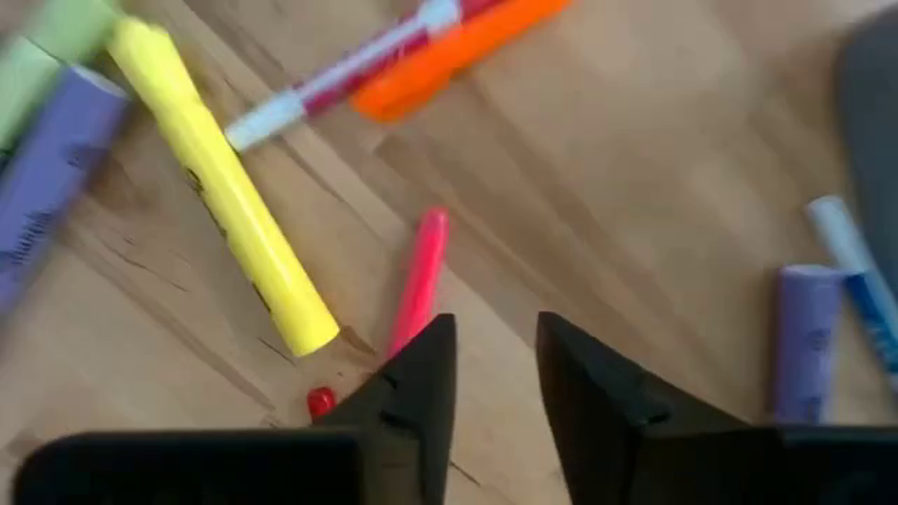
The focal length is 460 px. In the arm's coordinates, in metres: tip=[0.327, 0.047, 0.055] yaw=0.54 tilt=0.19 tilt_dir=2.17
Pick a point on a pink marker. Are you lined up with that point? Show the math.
Pink marker: at (420, 281)
Spot straight below the gripper: (486, 273)
Offset right in the image ≈ -0.024 m
Offset up in the image ≈ -0.002 m
Image right, in the arm's axes = (cos(yaw), sin(yaw)) = (cos(0.54), sin(0.54)) = (0.858, 0.514)
Image up, in the arm's axes = (-sin(yaw), cos(yaw)) = (-0.514, 0.858)
Move = offset right * image right + offset up * image up = -0.024 * (0.858, 0.514) + (-0.002) * (-0.514, 0.858) = (-0.020, -0.014) m
Goal = tip + move = (0.327, 0.047) + (-0.020, -0.014) = (0.307, 0.033) m
Length of the move = sqrt((-0.020)^2 + (-0.014)^2) = 0.024 m
Lined up (within 0.02 m)? 0.024 >= 0.02, so no
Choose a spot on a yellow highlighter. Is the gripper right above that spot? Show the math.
Yellow highlighter: at (225, 183)
Spot straight below the gripper: (486, 273)
Offset right in the image ≈ -0.087 m
Offset up in the image ≈ 0.035 m
Image right, in the arm's axes = (cos(yaw), sin(yaw)) = (cos(0.54), sin(0.54)) = (0.858, 0.514)
Image up, in the arm's axes = (-sin(yaw), cos(yaw)) = (-0.514, 0.858)
Move = offset right * image right + offset up * image up = -0.087 * (0.858, 0.514) + 0.035 * (-0.514, 0.858) = (-0.093, -0.015) m
Goal = tip + move = (0.327, 0.047) + (-0.093, -0.015) = (0.234, 0.032) m
Length of the move = sqrt((-0.093)^2 + (-0.015)^2) = 0.094 m
Lined up (within 0.02 m)? 0.094 >= 0.02, so no
